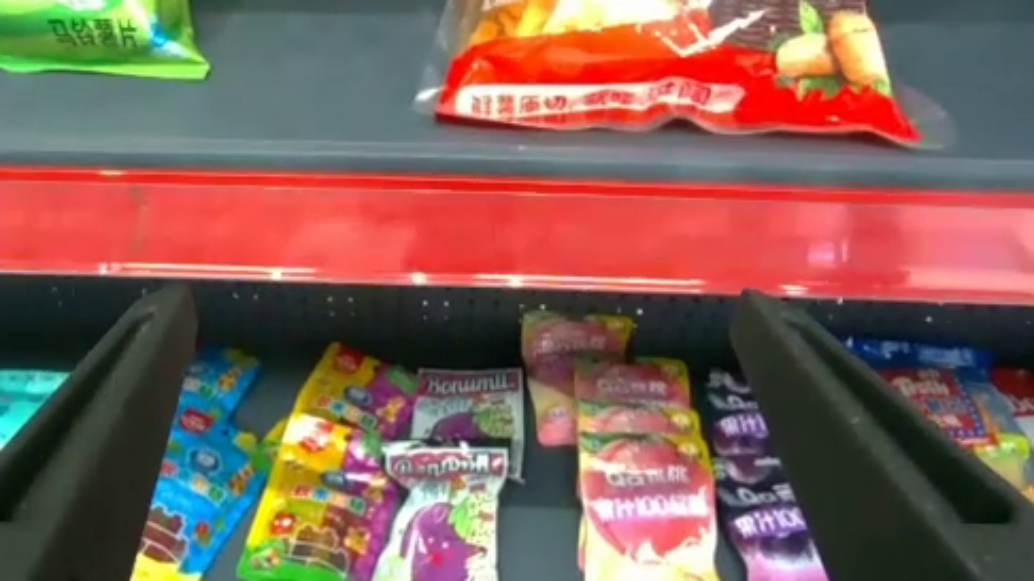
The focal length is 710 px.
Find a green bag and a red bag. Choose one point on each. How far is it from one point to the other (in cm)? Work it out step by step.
Green bag: at (22, 9), depth ≈ 29.1 cm
Red bag: at (632, 39), depth ≈ 25.7 cm
Difference in the image plane ≈ 24.4 cm
Depth difference = 29.1 − 25.7 = 3.4 cm
Straight-line distance = √(difference in the image plane² + depth difference²) = √(24.4² + 3.4²) = 24.6 cm
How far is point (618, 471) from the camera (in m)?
0.60
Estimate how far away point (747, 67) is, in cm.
25.7
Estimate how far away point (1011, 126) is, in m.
0.27
